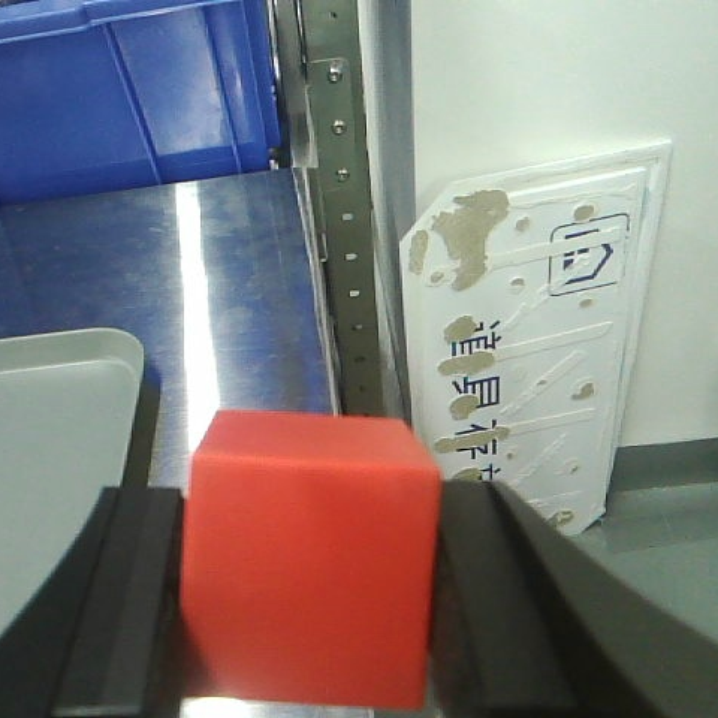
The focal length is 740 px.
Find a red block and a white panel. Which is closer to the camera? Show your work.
Red block: pixel (310, 585), depth: about 9.4 cm
White panel: pixel (542, 361), depth: about 99.3 cm
Depths: 9.4 < 99.3
Answer: red block
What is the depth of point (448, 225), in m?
0.852
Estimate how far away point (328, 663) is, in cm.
9.6
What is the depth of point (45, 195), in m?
0.611
